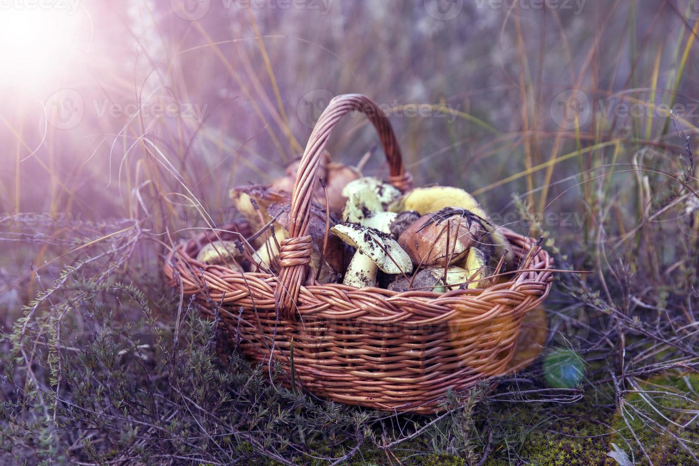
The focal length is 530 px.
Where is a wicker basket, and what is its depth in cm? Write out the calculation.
Location: (366, 318)
Edges: (167, 259), (514, 343)
Apparent span = sqrt((514 - 167)^2 + (343 - 259)^2) = 357 px
Real span: about 33.5 cm
Distance from the camera = focal length * real span / apparent span = 530 * 33.5 / 357 = 49.7 cm
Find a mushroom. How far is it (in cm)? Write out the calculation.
Location: (451, 199)
Edges: (409, 191), (514, 254)
Apparent span = sqrt((514 - 409)^2 + (254 - 191)^2) = 122 px
Real span: about 14.6 cm
Distance from the camera = focal length * real span / apparent span = 530 * 14.6 / 122 = 63.4 cm
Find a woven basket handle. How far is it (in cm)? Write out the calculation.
Location: (306, 184)
Edges: (277, 314), (371, 100)
Apparent span = sqrt((371 - 277)^2 + (314 - 100)^2) = 234 px
Real span: about 22.0 cm
Distance from the camera = focal length * real span / apparent span = 530 * 22.0 / 234 = 49.8 cm
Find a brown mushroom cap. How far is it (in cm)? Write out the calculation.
Location: (442, 236)
Edges: (402, 248), (482, 224)
Apparent span = sqrt((482 - 402)^2 + (248 - 224)^2) = 84 px
Real span: about 8.5 cm
Distance from the camera = focal length * real span / apparent span = 530 * 8.5 / 84 = 53.6 cm
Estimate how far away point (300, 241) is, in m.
0.480
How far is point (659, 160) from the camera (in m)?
0.721
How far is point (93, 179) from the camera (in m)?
0.881
